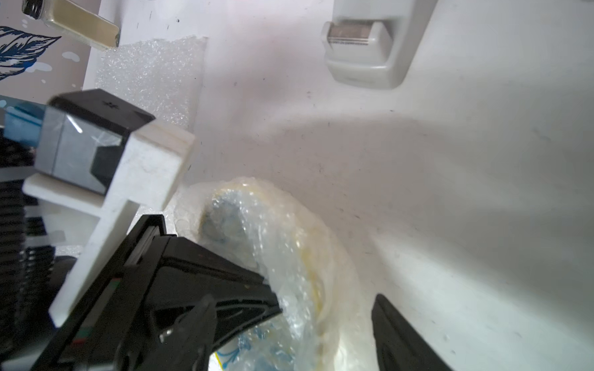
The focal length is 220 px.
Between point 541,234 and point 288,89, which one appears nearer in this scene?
point 541,234

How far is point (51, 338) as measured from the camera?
0.309 feet

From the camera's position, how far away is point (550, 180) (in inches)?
4.37

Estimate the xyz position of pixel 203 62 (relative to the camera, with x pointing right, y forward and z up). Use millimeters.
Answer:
(-109, 255, 134)

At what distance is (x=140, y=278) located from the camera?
4.24 inches

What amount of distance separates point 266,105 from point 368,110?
0.094m

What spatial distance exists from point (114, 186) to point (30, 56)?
0.650 meters

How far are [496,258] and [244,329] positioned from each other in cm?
13.9

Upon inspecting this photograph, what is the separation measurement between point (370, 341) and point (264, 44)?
0.796ft

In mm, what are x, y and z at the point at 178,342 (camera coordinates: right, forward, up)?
(-36, 69, -45)

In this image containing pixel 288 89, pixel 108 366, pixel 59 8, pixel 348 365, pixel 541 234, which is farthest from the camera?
pixel 59 8

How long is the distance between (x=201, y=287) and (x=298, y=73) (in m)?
0.164

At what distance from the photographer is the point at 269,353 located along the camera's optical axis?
130mm

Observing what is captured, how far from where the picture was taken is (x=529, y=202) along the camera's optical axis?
0.376 ft

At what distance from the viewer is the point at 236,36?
23.0cm

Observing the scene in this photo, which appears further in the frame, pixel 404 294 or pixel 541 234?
pixel 404 294

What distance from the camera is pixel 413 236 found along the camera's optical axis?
0.140 m

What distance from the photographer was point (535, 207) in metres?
0.113

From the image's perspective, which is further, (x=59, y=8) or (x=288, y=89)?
(x=59, y=8)

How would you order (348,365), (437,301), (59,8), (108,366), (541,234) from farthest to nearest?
(59,8) → (348,365) → (437,301) → (541,234) → (108,366)

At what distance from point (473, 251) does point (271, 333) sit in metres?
0.121

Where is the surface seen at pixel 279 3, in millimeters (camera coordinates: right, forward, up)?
(-16, 203, 157)

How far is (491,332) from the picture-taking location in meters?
0.120
